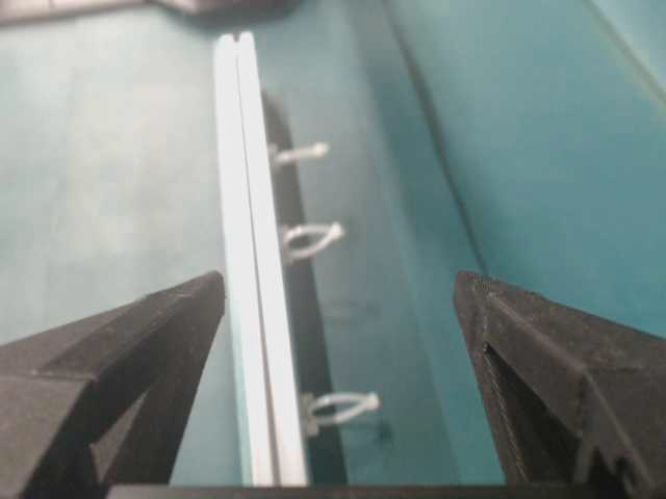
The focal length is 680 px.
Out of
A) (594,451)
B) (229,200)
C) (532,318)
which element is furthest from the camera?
(229,200)

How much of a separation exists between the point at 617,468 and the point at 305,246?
17.13 inches

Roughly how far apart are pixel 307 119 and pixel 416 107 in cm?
9.8

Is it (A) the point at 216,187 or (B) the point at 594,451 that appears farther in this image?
(A) the point at 216,187

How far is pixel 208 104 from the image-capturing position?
62.1 cm

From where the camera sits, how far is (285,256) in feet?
1.64

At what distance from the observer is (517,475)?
0.381ft

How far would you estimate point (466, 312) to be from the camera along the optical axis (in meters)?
0.14

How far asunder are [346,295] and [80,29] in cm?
44.1

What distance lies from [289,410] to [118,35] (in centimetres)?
48.2

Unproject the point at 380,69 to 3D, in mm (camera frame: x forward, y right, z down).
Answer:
(638, 49, -179)

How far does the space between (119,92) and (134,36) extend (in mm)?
88

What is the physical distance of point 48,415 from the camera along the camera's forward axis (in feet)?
0.27

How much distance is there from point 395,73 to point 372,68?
2.4 cm

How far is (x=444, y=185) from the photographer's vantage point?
54.3cm

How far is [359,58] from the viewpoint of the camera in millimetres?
648

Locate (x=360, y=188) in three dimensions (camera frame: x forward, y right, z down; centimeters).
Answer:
(54.5, 2.6, -5.7)

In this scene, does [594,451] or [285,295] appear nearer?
[594,451]

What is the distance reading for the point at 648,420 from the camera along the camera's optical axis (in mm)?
78

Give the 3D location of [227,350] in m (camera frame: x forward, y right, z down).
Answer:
(0.460, -0.069, 0.062)

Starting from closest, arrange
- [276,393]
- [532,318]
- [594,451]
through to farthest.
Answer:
[594,451] < [532,318] < [276,393]

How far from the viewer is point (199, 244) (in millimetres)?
520

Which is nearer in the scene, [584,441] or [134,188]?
[584,441]
